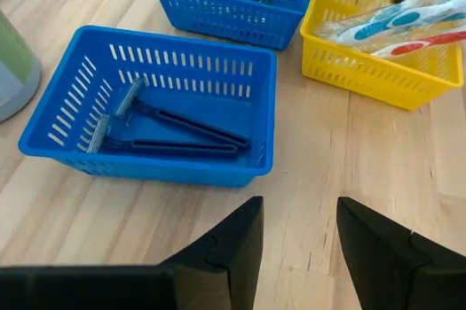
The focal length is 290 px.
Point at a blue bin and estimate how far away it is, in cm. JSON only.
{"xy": [209, 78], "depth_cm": 25.3}
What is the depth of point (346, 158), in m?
0.27
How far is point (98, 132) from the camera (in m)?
0.22
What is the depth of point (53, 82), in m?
0.19
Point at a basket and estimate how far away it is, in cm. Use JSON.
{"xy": [404, 82], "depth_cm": 26.8}
